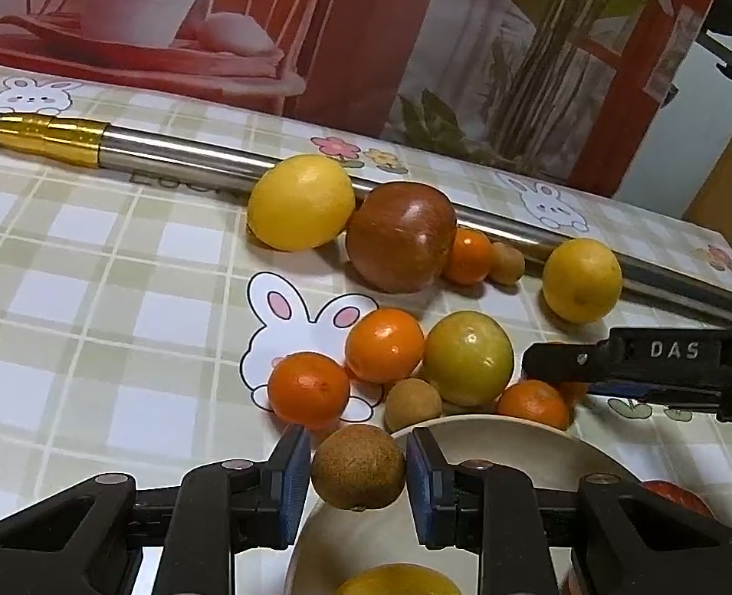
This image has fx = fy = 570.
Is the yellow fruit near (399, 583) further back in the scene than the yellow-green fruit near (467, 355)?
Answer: no
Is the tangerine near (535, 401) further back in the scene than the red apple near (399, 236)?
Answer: no
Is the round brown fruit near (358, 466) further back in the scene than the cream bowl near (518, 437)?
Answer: no
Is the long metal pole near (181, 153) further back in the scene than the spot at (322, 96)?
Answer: no
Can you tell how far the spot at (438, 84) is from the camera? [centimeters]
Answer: It's about 67.4 cm away.
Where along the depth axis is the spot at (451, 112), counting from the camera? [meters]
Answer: About 0.702 m.
